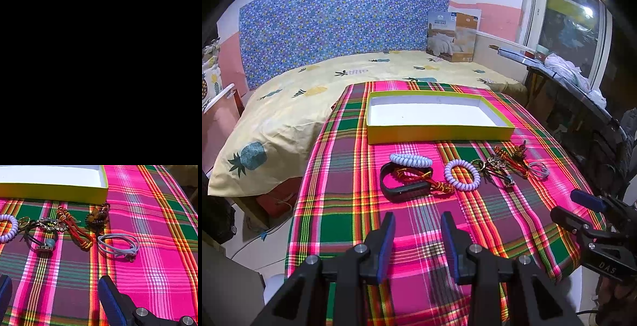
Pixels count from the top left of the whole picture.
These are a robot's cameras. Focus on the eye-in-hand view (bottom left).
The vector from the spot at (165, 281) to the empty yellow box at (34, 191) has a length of 24 centimeters.
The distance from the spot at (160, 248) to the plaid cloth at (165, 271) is 4 centimeters.
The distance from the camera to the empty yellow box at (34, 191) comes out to 25 centimeters.
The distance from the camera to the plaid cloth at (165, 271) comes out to 21 centimeters.
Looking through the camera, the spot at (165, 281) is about 20 centimeters away.
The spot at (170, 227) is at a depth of 28 centimeters.
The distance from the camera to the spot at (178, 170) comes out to 86 centimeters.
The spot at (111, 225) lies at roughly 25 centimeters from the camera.
